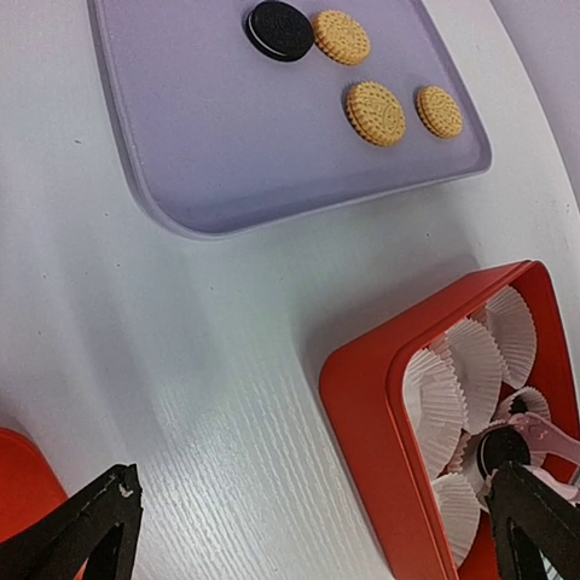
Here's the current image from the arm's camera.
Projected onto the approach axis, the distance from the fingertips to the lilac tray seen at 219,145 comes to 15.2 cm.
For the TCP to aim directly at the lilac tray seen at 219,145, the required in-plane correction is 5.1 cm left and 6.6 cm up.
